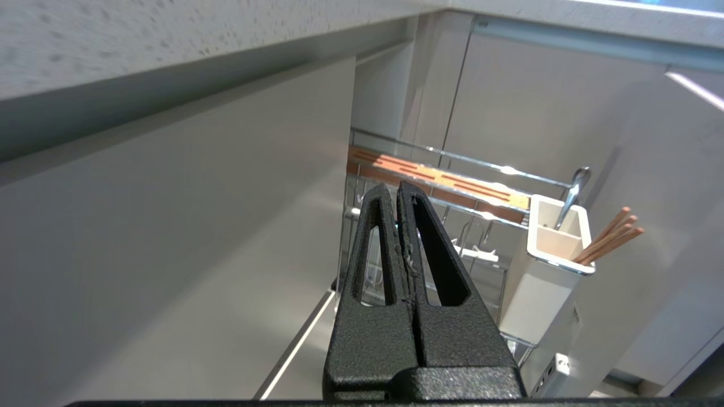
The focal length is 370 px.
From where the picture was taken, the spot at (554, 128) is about sixty-seven centimetres away.
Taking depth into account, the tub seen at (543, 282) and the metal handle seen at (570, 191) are sixteen centimetres apart.
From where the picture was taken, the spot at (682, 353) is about seventy-seven centimetres away.
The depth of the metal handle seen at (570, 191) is fifty-four centimetres.
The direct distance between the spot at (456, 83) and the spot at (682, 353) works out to seventy-four centimetres.
